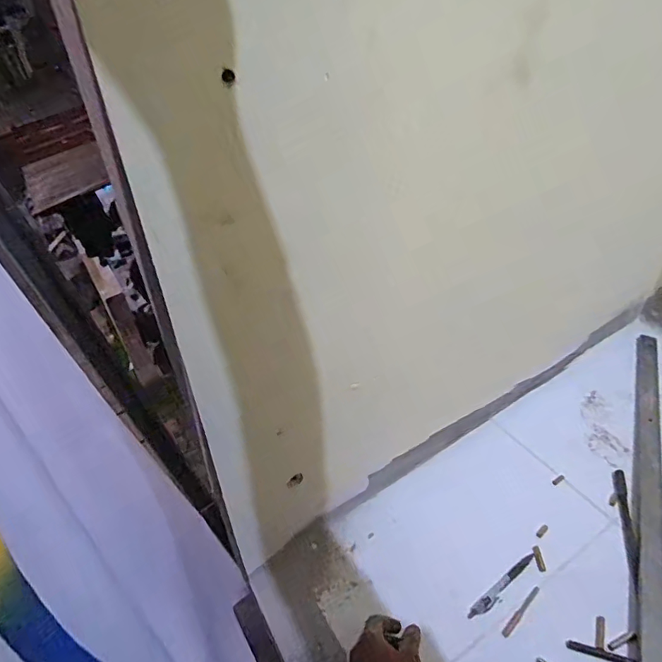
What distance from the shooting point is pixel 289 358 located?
52.3cm

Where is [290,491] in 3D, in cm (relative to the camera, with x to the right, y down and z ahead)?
(-5.7, 22.6, 66.7)

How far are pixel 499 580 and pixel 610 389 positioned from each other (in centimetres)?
51.7

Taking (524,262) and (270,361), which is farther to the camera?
(524,262)

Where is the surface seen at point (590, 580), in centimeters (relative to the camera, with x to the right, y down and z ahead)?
(38.8, 37.3, 70.7)

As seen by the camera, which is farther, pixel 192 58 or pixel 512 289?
pixel 512 289

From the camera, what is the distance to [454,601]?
2.256 feet

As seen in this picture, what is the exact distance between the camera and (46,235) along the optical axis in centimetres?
50.9

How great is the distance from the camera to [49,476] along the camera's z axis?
0.582 meters

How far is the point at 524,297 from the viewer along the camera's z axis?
37.12 inches

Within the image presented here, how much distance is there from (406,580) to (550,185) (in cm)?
69.9

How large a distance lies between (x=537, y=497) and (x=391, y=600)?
31.2 centimetres

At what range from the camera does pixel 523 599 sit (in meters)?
0.690

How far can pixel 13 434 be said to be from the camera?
532mm

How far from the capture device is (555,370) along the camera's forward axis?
1000 mm

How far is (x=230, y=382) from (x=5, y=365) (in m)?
0.258

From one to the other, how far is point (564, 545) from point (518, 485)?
0.384ft

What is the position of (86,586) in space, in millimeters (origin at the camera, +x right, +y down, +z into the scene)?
(-336, 351, 650)

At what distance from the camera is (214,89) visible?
1.130 ft

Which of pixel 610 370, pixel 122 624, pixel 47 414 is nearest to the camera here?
pixel 47 414

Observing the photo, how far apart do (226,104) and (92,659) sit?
728 mm

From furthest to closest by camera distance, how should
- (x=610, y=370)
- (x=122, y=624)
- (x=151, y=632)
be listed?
(x=610, y=370) > (x=151, y=632) > (x=122, y=624)

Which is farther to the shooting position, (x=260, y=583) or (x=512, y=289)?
(x=512, y=289)
